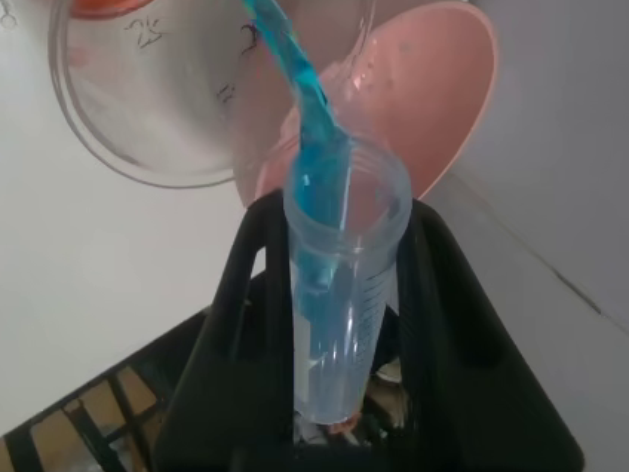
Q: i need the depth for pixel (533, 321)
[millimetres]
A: Depth: 458 millimetres.
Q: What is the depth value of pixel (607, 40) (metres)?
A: 0.260 metres or so.
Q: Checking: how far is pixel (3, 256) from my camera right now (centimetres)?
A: Pixel (3, 256) sits about 23.5 centimetres away.
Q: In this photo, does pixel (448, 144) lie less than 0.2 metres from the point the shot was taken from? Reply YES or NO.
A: NO
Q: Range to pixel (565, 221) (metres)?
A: I'd say 0.360 metres.
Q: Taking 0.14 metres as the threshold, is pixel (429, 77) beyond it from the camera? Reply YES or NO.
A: YES
